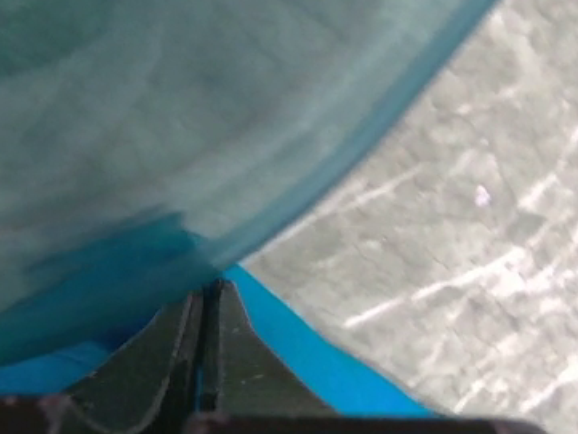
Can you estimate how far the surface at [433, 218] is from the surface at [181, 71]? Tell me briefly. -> 10 centimeters
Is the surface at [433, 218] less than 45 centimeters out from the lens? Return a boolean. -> True
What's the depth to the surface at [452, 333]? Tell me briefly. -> Estimated at 24 centimeters.
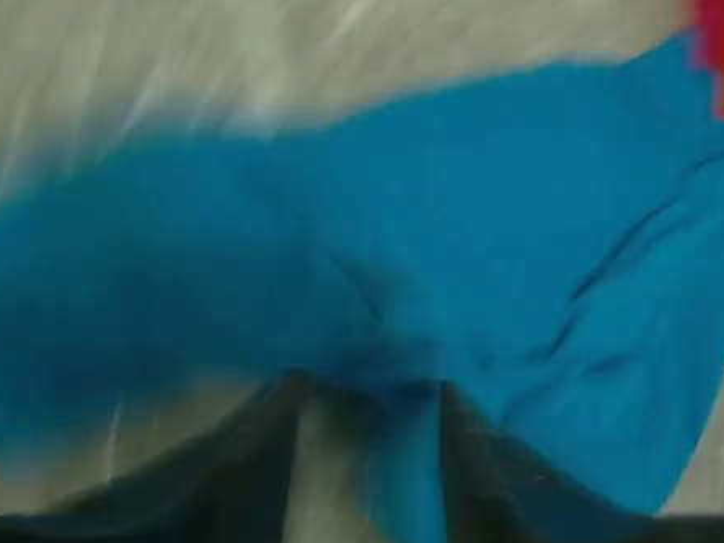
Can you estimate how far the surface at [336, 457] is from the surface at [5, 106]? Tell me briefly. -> 20 centimeters
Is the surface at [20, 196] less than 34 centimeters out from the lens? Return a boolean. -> True
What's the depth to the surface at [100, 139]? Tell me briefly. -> Estimated at 26 centimeters.
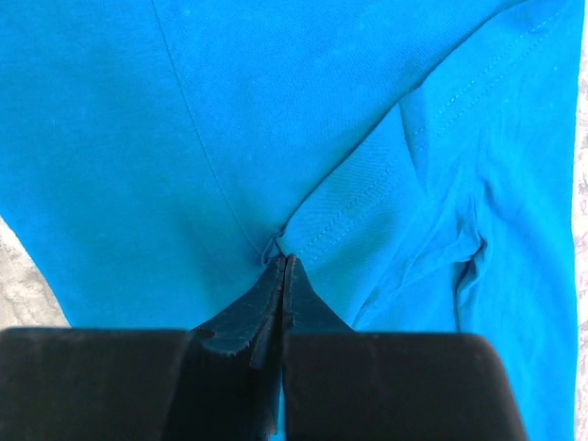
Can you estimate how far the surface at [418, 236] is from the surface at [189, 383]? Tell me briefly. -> 15 centimeters
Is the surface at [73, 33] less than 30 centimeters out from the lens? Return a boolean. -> True
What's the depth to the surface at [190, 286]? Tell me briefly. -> Estimated at 15 centimeters.
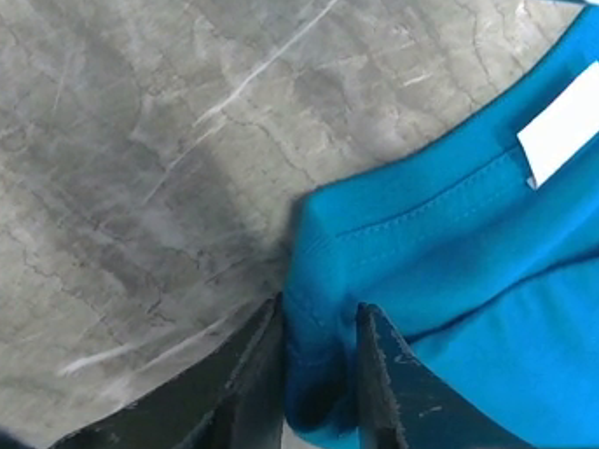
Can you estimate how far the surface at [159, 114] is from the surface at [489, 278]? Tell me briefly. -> 9 centimeters
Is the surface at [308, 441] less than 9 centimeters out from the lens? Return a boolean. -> False
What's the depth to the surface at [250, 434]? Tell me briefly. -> Estimated at 9 centimeters.
